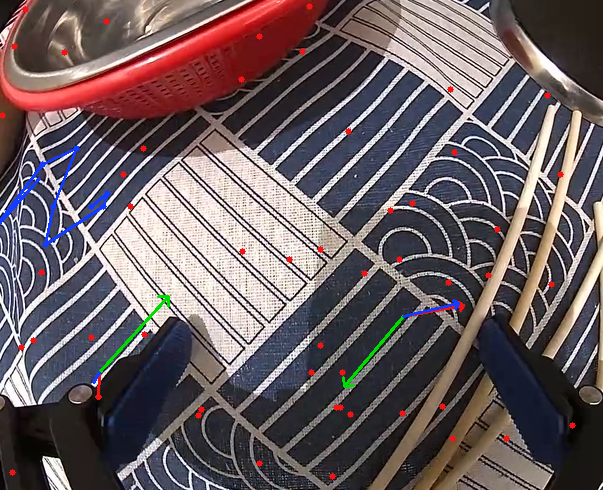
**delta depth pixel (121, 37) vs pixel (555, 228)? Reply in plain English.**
by 2.9 cm

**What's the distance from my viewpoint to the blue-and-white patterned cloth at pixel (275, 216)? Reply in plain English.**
Somewhere near 12.8 cm.

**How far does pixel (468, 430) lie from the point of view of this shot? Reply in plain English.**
I'd say 10.1 cm.

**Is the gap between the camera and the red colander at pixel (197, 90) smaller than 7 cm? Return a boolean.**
False

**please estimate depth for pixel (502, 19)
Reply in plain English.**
It's about 13.9 cm away.

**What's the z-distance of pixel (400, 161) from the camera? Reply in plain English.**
I'd estimate 12.8 cm.

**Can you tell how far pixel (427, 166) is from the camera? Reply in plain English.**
Maybe 12.7 cm.

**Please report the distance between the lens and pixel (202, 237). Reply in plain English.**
That's 12.9 cm.

